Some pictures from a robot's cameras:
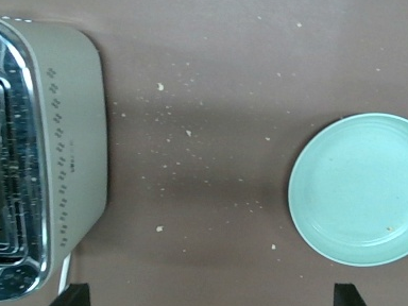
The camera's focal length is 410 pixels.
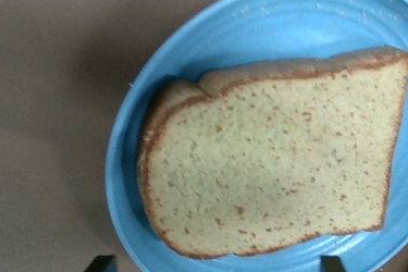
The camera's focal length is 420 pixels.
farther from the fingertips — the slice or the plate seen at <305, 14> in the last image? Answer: plate
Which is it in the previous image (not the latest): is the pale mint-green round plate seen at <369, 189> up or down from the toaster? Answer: down
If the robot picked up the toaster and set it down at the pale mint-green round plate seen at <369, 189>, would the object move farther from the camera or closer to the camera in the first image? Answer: farther
